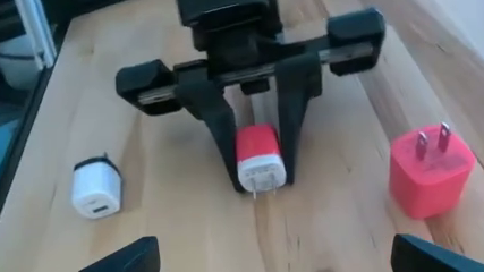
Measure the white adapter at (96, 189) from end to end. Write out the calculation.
Real span ~ 4.4 cm
Edge pixels: (96, 158), (96, 218)
Span in the image = 218 - 158 = 60 px
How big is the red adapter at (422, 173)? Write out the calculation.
Real span ~ 4.6 cm
Edge pixels: (389, 184), (474, 156)
Span in the image = sqrt((474 - 389)**2 + (184 - 156)**2) = 89 px
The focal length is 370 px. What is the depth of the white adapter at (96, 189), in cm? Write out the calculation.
Depth = focal length * real span / span in the image = 370 * 4.4 / 60 = 27.1 cm
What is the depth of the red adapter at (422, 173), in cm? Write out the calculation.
Depth = focal length * real span / span in the image = 370 * 4.6 / 89 = 19.1 cm
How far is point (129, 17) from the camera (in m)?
0.458
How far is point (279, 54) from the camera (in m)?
0.257
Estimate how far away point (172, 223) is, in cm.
25.8
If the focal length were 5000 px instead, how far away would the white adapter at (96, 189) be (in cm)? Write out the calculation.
Depth = focal length * real span / span in the image = 5000 * 4.4 / 60 = 366.7 cm
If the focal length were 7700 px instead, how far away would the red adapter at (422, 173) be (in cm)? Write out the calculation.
Depth = focal length * real span / span in the image = 7700 * 4.6 / 89 = 398.0 cm
